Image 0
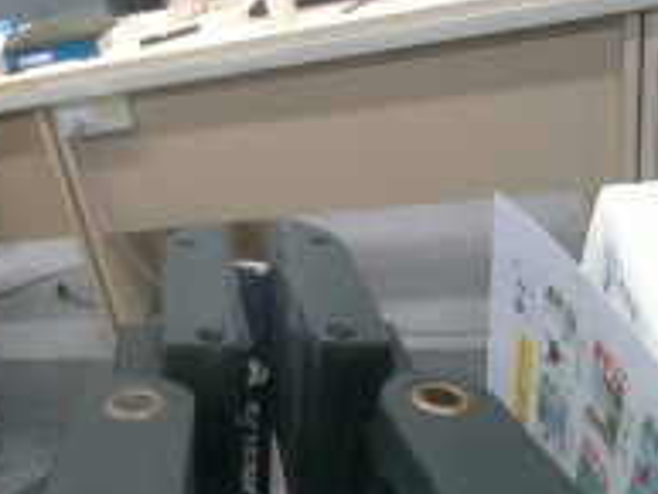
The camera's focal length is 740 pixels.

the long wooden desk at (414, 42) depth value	1.41 meters.
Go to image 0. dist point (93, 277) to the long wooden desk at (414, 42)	0.92 meters.
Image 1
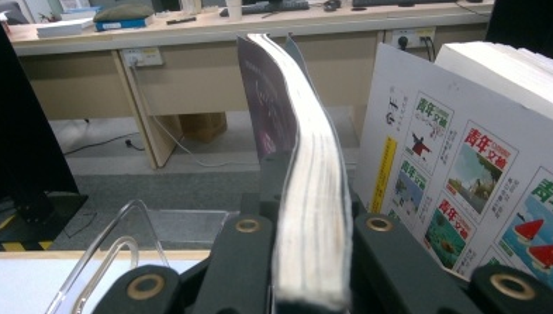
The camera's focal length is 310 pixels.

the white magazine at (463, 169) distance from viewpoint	0.13 meters.
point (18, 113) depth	1.12 meters.
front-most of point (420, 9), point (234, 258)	Point (234, 258).
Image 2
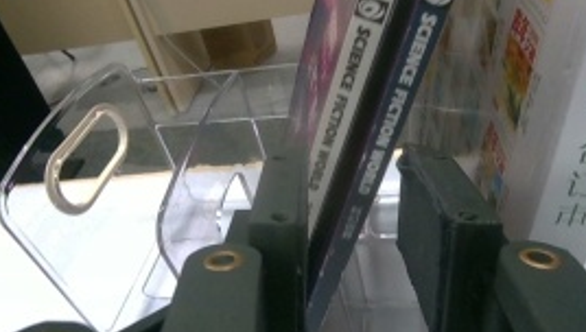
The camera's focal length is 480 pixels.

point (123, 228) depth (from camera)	0.42 meters.
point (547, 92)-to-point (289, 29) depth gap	2.04 meters.
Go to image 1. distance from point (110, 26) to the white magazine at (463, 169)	1.60 meters.
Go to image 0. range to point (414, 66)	1.45 meters.
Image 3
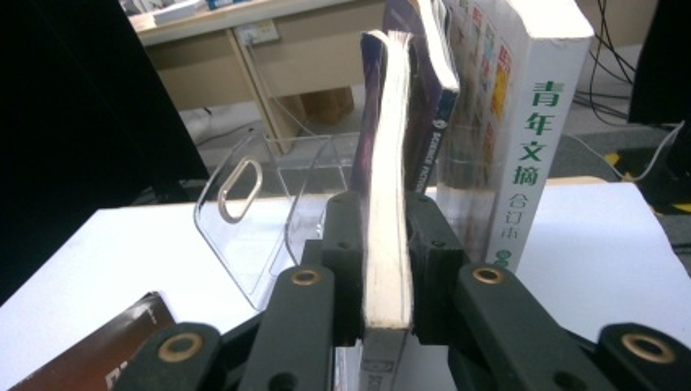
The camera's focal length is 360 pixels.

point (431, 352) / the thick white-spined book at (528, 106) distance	0.25 meters.
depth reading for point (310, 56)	1.50 meters.
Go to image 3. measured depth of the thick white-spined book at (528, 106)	0.12 meters.
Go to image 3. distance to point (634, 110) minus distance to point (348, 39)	-0.25 meters.
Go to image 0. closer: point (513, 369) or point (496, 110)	Point (513, 369).
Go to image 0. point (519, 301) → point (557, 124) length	1.28 meters.
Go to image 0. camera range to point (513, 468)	0.07 meters.
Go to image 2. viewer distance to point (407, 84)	0.07 meters.
